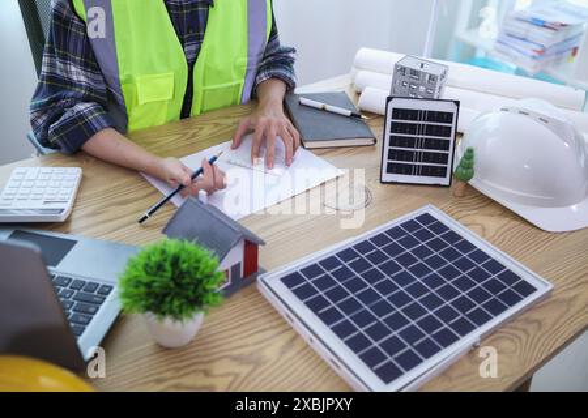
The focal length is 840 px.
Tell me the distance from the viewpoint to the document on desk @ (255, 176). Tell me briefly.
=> Close to 125cm.
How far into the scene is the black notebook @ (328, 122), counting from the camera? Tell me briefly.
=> Roughly 138cm.
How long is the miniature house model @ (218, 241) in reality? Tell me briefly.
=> It's about 13cm long.
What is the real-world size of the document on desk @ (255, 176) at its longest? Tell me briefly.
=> About 28cm.
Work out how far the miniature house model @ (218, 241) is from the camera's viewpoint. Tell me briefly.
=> Its depth is about 101cm.
